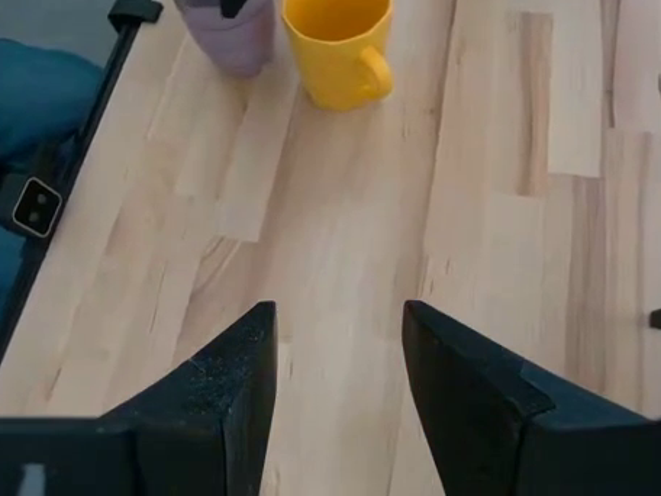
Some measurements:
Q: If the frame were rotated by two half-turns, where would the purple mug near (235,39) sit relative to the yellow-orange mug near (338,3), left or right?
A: Left.
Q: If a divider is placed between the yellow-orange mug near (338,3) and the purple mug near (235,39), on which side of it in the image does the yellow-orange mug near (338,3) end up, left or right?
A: Right.
